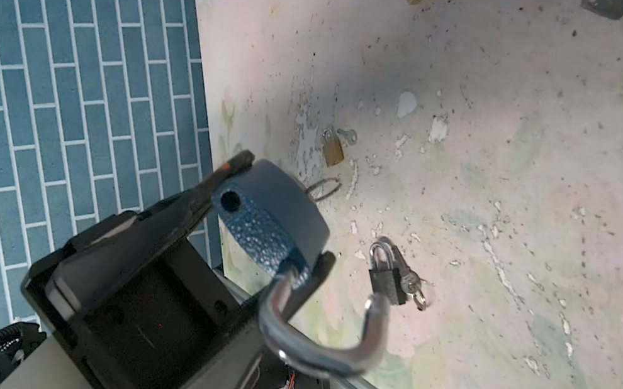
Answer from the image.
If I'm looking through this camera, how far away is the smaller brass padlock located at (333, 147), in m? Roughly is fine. 0.43
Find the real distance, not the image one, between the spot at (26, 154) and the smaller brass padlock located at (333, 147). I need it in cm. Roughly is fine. 55
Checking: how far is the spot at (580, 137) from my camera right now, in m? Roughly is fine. 0.25
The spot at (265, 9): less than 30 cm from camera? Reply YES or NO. NO
